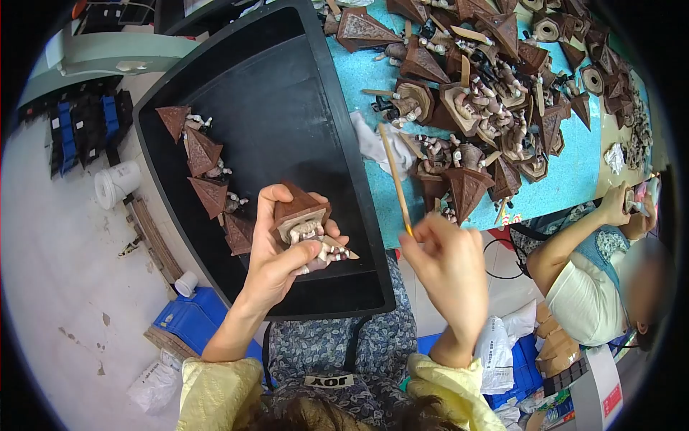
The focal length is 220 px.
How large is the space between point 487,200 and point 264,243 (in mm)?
352

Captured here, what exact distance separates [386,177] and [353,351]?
1.095 feet

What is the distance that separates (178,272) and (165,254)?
0.21 meters

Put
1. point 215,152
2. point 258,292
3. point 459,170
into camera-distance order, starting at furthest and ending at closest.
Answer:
point 215,152 → point 459,170 → point 258,292

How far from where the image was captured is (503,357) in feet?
3.52

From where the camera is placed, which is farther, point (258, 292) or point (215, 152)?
point (215, 152)

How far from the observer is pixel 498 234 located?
72.9cm

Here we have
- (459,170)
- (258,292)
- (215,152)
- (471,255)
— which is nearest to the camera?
(471,255)

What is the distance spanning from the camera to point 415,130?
0.28 m

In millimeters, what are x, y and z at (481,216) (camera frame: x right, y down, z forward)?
(256, -8, 330)

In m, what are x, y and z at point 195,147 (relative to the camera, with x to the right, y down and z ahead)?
(-0.206, -0.108, 0.263)

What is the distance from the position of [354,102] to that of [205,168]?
233 millimetres

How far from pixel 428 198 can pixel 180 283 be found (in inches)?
69.48

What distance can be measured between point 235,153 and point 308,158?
0.12 m

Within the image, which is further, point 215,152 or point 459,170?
point 215,152

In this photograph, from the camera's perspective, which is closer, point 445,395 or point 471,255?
point 471,255

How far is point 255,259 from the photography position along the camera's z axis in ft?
0.67

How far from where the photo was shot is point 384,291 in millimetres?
309

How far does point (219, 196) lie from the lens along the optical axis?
30.2 centimetres

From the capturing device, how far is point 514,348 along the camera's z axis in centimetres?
120.5

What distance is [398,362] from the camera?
38.6 cm

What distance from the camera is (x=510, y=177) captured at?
236 millimetres

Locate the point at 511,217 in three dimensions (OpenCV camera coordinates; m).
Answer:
(0.327, -0.008, 0.319)
